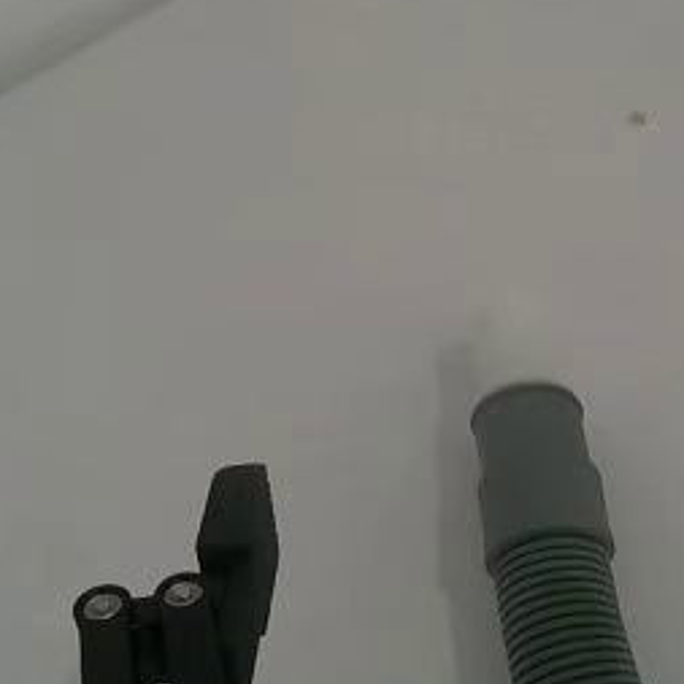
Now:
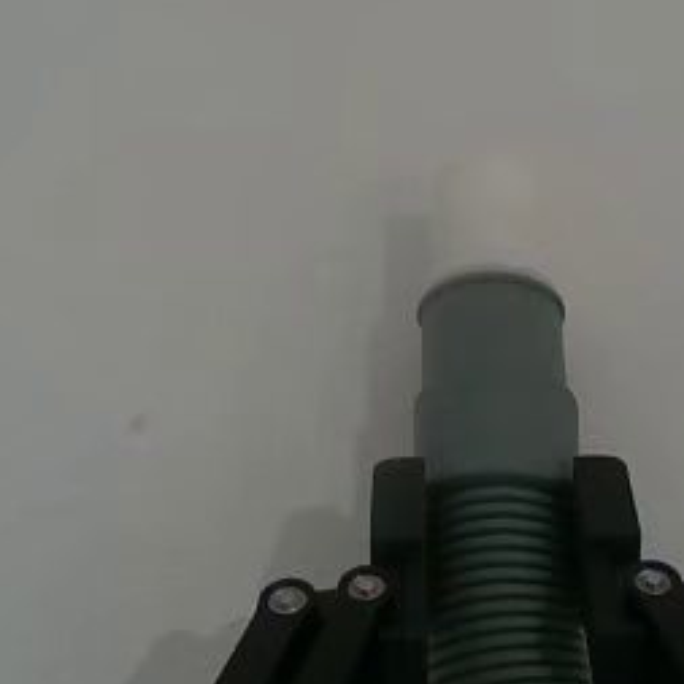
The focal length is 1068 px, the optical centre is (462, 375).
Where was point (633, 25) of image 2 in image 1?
[593, 194]
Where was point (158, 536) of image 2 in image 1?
hidden
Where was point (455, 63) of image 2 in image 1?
[457, 233]
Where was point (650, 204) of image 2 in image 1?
[608, 331]
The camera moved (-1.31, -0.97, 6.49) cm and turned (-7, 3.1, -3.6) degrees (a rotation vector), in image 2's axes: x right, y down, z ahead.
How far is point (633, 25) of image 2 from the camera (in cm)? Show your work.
In image 1: (593, 194)
Lens distortion: small
With the camera's turn undone = (593, 194) rotated by (7, -3.1, 3.6) degrees = (553, 65)
Shift in x = 553 - 633 = -80 px
Pixels from centre = 553 - 462 = 91 px
Depth = (focal length × move right - pixels from centre × move ahead) / shift = (1068 × (-1.31) - 91 × 6.49) / (-80) = (-1399.08 - 590.59) / (-80) = -1989.67 / (-80) = 24.9 cm
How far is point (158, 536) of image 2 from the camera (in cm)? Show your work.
In image 1: hidden, so can't triangulate
Depth ≈ 19.3 cm
